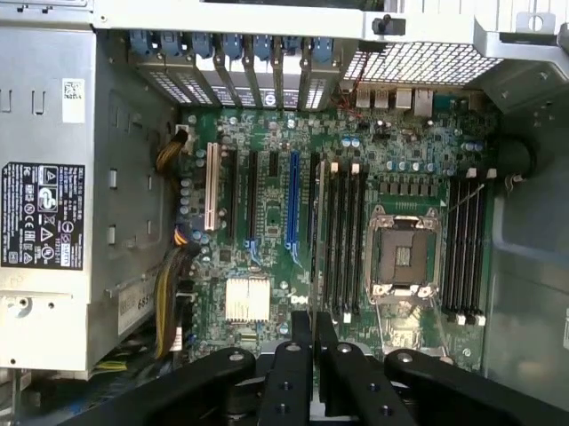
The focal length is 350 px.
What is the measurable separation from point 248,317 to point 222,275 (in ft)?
0.17

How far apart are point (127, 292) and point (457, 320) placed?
31.1cm

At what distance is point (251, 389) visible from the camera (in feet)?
0.32

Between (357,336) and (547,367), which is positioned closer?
(547,367)

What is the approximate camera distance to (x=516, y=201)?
0.33 m

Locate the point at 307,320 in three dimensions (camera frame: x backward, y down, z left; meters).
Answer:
(-0.137, 0.041, -0.009)

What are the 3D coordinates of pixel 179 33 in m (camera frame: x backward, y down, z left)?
(-0.217, -0.115, 0.065)

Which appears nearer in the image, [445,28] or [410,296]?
[445,28]

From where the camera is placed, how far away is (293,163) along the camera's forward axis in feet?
1.15

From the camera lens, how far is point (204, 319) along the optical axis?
36.2 centimetres

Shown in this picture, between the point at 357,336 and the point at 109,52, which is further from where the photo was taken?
the point at 357,336

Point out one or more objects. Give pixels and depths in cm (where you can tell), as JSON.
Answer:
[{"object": "CPU socket", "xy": [404, 257], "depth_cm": 35.8}, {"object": "ram", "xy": [315, 231]}, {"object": "motherboard", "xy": [266, 257], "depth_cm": 35.8}]

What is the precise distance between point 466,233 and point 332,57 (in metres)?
0.23

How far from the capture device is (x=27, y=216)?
0.691 feet

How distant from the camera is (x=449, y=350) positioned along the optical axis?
0.36 meters

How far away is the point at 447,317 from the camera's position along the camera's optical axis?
1.180 feet

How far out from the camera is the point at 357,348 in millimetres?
108

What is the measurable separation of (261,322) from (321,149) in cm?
18.8
